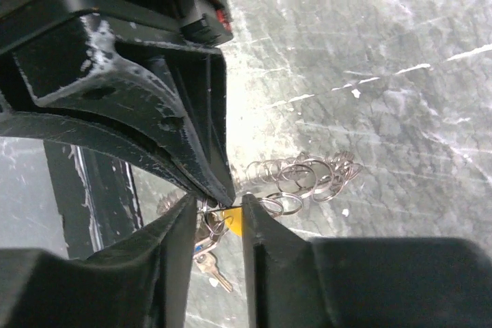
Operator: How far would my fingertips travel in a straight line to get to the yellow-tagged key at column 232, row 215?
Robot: ~1.9cm
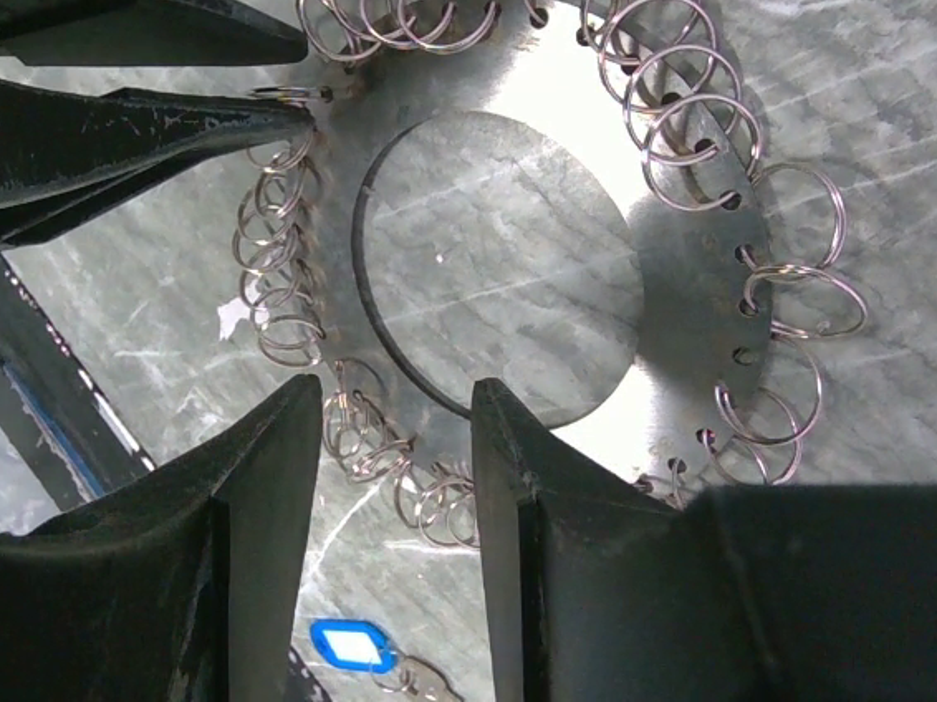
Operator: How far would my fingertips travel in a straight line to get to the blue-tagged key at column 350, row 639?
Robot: ~17.8cm
